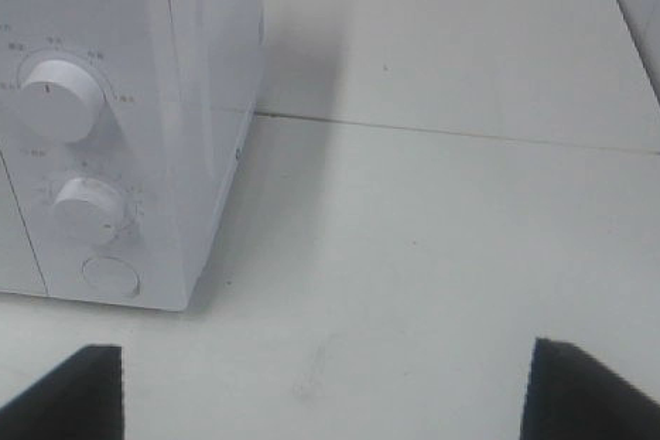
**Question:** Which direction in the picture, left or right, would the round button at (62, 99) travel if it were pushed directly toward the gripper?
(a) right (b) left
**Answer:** a

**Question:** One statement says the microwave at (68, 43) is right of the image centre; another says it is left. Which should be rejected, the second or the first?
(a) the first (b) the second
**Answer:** a

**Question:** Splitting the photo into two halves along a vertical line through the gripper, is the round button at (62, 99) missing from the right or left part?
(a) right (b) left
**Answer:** a

